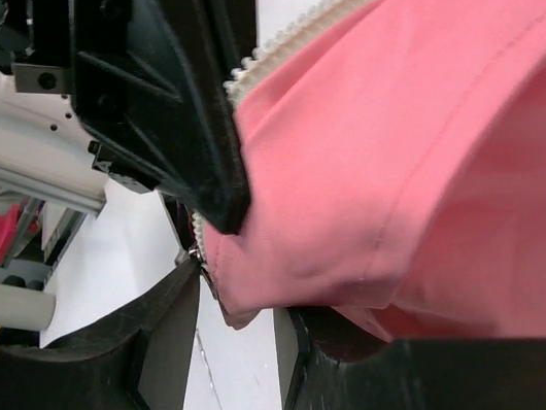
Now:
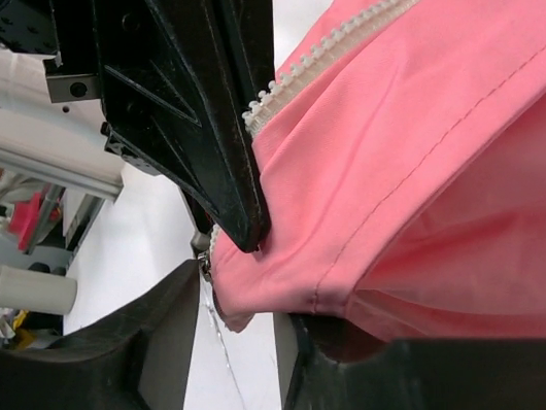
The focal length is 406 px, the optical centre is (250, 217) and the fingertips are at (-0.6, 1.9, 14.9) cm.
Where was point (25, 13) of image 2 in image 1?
[15, 41]
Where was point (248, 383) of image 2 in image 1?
[231, 404]
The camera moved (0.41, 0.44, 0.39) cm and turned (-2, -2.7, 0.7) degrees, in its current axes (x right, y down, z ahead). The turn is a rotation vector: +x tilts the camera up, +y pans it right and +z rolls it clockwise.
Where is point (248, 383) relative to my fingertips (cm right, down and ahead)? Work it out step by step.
Match in image 1: (231, 404)
Lens distortion: small
With the camera's turn undone = (231, 404) rotated by (2, 2.7, -0.7) degrees = (252, 387)
Parallax in x = 252 - 248 = 4 px, too small to triangulate
Depth by eye ~ 37.8 cm
Right of the camera ~ -0.1 cm
Down from the camera ~ 15.6 cm
Offset = (right, down, depth) - fingertips = (-0.1, 15.6, 37.8) - (-0.6, 1.9, 14.9) = (0.5, 13.7, 22.9) cm
Between the fingers? no
